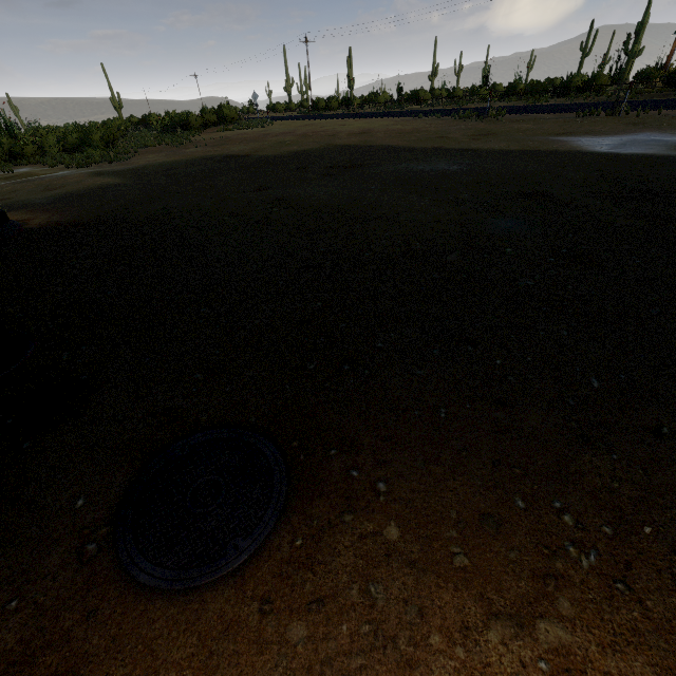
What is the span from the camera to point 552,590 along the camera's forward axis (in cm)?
134

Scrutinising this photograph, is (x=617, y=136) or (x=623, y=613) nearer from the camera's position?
(x=623, y=613)

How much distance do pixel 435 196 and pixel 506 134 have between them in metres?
9.55

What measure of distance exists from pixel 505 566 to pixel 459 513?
0.26 m

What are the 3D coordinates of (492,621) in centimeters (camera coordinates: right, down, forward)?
(58, 106, 126)

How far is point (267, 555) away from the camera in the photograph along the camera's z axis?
5.02ft

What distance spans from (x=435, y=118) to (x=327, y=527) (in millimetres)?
24661

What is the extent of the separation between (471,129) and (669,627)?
18.2 meters

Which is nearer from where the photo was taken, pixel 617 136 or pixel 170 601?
pixel 170 601

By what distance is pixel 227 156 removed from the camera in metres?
14.9

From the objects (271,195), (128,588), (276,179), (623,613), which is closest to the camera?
(623,613)

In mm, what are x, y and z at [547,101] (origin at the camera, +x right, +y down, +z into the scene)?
(15770, -17756, 25422)

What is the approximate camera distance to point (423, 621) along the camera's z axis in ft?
4.22

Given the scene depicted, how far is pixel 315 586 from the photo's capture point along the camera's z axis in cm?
142

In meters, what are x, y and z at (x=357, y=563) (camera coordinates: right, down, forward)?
(0.09, 0.98, 1.47)

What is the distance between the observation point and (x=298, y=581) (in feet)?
4.70

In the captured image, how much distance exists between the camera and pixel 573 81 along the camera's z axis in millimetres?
26062

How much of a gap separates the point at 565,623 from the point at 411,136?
56.6ft

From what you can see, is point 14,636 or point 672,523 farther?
point 672,523

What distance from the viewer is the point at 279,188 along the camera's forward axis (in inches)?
328

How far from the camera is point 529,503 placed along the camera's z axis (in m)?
1.64

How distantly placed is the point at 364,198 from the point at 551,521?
6268 mm

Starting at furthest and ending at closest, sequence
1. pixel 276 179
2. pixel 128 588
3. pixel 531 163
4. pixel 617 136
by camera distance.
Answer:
1. pixel 617 136
2. pixel 276 179
3. pixel 531 163
4. pixel 128 588
